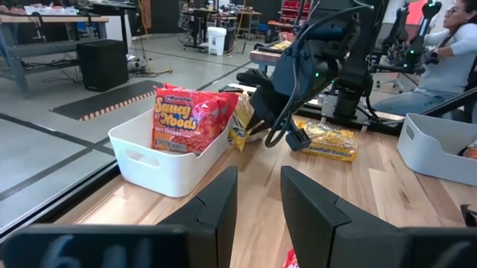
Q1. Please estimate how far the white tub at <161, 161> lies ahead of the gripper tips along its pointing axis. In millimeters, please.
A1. 201 mm

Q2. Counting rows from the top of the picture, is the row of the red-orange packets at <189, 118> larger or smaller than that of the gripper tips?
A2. smaller

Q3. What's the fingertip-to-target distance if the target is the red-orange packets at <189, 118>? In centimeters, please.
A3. 33.8 cm

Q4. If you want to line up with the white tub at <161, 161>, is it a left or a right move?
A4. left

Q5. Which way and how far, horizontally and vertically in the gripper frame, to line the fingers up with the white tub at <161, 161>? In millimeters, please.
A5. left 118 mm, then down 89 mm

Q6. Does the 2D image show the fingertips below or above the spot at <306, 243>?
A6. above

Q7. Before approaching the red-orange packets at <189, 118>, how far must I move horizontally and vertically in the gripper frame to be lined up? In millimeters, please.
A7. left 101 mm, then down 62 mm

